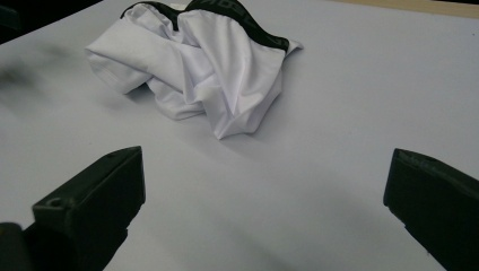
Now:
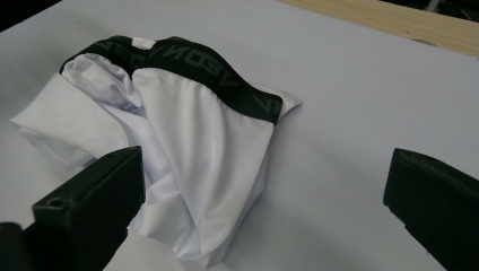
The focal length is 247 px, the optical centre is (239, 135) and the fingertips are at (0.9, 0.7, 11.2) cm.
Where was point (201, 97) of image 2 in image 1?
[232, 27]
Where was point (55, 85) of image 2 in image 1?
[119, 23]
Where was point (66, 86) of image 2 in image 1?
[127, 23]
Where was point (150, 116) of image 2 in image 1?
[197, 34]
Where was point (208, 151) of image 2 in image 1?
[239, 60]
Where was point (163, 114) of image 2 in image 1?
[206, 33]
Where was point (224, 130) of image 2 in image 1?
[250, 49]
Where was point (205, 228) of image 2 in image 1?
[242, 101]
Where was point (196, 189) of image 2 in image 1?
[233, 83]
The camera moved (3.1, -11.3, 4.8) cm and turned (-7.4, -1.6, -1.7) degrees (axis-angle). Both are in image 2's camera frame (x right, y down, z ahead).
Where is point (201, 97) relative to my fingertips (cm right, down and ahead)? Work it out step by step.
Match in image 1: (232, 27)
Lens distortion: small
With the camera's turn undone = (232, 27) rotated by (7.4, 1.6, 1.7) degrees = (243, -14)
Shift in y = -14 - 97 = -111 px
Pixels from centre = -14 - 135 = -149 px
Depth = (focal length × move down - pixels from centre × move ahead) / shift = (247 × (-11.3) - (-149) × 4.8) / (-111) = (-2791.1 - (-715.2)) / (-111) = -2075.9 / (-111) = 18.7 cm
Right of the camera = (x - centre x) × depth / focal length = (201 - 239) × 18.7 / 247 = -2.9 cm
Down from the camera = (y - centre y) × depth / focal length = (97 - 135) × 18.7 / 247 = -2.9 cm
From the fingertips = (right, down, depth) - fingertips = (-2.9, -2.9, 18.7) - (0.9, 0.7, 11.2) = (-3.8, -3.6, 7.5) cm
Between the fingers? no
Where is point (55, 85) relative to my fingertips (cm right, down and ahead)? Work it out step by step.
Match in image 1: (119, 23)
Lens distortion: small
With the camera's turn undone = (119, 23) rotated by (7.4, 1.6, 1.7) degrees = (123, -20)
Shift in y = -20 - 85 = -105 px
Pixels from centre = -20 - 135 = -155 px
Depth = (focal length × move down - pixels from centre × move ahead) / shift = (247 × (-11.3) - (-155) × 4.8) / (-105) = (-2791.1 - (-744)) / (-105) = -2047.1 / (-105) = 19.5 cm
Right of the camera ≈ -14.7 cm
Down from the camera ≈ -4.0 cm
From the fingertips = (right, down, depth) - fingertips = (-14.7, -4.0, 19.5) - (0.9, 0.7, 11.2) = (-15.6, -4.7, 8.3) cm
Between the fingers? no
